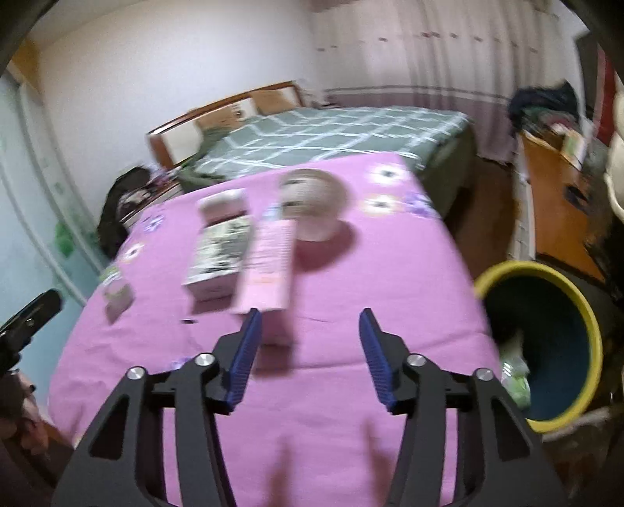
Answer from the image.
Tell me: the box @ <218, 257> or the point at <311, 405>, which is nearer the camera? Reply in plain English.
Of the box @ <218, 257> and the point at <311, 405>, the camera is closer to the point at <311, 405>.

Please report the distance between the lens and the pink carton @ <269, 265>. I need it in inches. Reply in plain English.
Measured from the camera, the pink carton @ <269, 265> is 8.1 in away.

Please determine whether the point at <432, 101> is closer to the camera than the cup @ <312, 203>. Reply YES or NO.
NO.

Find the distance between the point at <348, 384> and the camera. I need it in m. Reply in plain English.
The estimated depth of the point at <348, 384> from the camera is 0.159 m.

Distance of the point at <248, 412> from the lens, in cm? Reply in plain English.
Looking through the camera, the point at <248, 412> is about 15.4 cm away.

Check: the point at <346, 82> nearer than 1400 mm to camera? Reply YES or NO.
NO.

